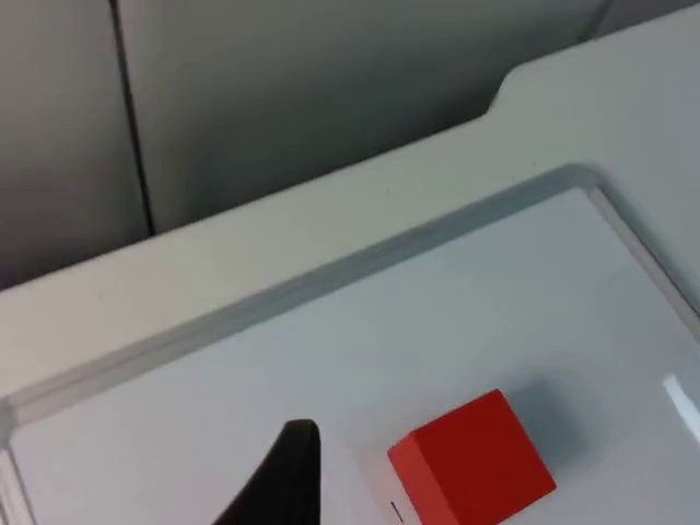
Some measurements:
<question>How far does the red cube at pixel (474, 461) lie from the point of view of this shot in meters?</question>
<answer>0.301 metres</answer>
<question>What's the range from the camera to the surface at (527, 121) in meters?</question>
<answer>0.458 metres</answer>
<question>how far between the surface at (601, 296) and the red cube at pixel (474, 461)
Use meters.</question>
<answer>0.152 metres</answer>
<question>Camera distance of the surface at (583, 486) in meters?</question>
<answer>0.347 metres</answer>
